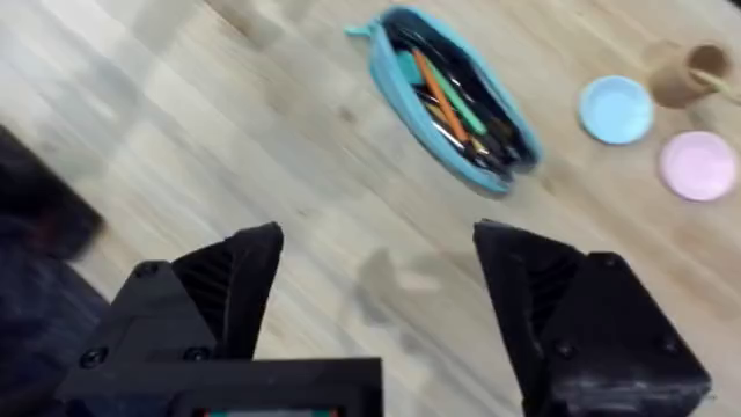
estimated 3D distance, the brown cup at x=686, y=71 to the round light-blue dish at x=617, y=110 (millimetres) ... 72
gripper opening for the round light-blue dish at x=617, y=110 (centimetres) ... 8.3
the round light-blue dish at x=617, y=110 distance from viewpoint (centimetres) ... 49.1
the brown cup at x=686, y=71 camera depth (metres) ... 0.442
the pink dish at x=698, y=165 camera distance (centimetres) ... 48.2
